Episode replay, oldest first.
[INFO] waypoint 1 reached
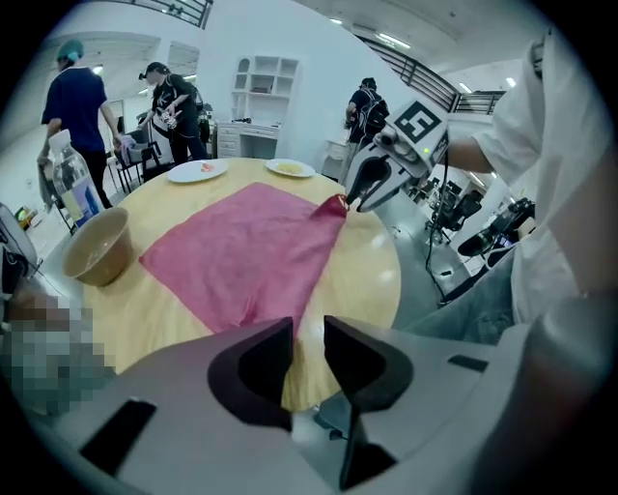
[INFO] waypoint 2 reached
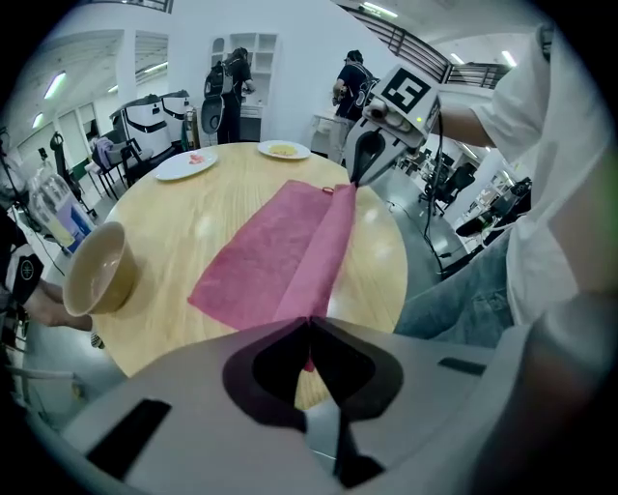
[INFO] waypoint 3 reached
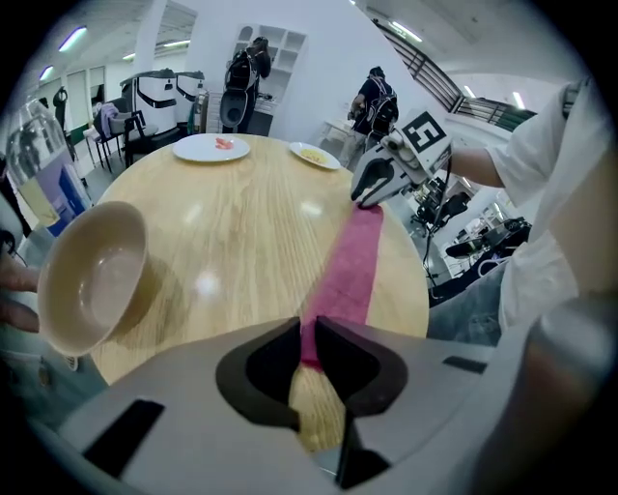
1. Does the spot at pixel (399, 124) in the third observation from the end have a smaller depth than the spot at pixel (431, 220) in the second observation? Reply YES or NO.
YES
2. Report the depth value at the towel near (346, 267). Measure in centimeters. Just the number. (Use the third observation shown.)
17.1
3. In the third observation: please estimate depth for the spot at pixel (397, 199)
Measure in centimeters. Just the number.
336.6
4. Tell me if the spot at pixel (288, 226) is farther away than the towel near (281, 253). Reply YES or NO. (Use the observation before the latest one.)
YES
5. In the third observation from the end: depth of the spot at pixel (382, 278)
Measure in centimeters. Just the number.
20.3
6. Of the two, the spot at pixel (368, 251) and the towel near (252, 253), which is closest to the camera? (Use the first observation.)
towel near (252, 253)
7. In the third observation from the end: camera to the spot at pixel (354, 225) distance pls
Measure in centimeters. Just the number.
28.3
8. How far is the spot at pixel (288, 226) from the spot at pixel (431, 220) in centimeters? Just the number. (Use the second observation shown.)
310.9
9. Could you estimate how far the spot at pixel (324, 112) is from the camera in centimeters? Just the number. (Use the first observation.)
186.1
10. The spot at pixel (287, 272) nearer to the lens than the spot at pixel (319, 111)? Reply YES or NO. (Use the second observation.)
YES
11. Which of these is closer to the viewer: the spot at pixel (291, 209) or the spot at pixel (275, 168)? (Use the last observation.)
spot at pixel (291, 209)
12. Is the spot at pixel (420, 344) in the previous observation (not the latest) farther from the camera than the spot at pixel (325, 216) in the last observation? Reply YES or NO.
NO
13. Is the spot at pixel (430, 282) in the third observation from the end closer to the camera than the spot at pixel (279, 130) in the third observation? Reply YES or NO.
YES
